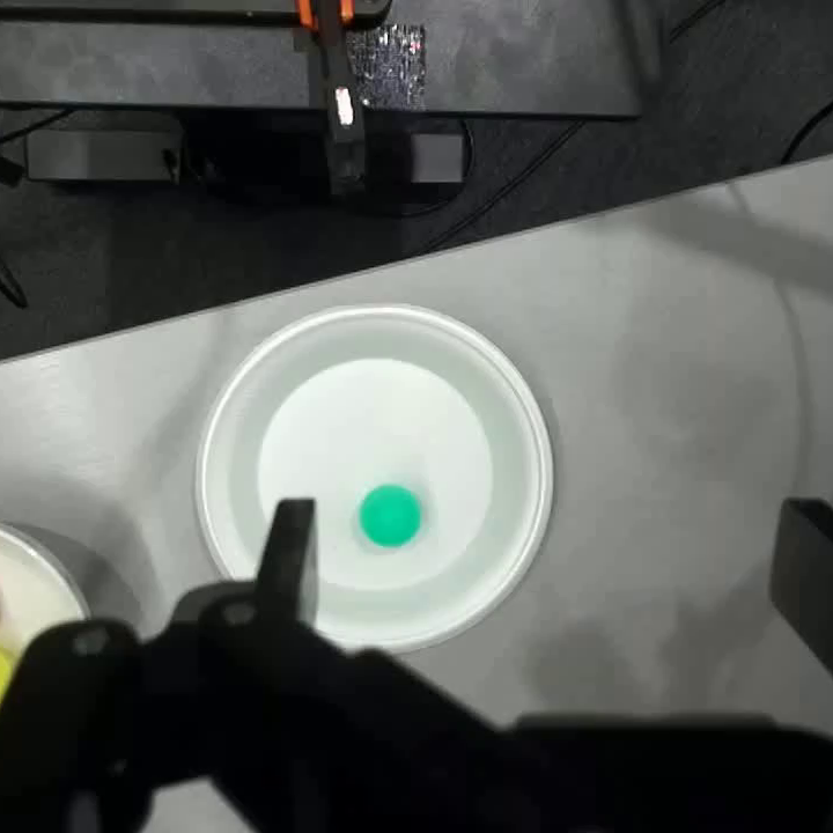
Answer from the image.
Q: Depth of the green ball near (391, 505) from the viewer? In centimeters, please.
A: Approximately 53 centimeters
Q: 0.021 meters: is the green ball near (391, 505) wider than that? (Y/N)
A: Y
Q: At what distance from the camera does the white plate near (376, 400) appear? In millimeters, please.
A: Approximately 550 millimeters
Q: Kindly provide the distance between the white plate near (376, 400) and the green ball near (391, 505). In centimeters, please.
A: Approximately 7 centimeters
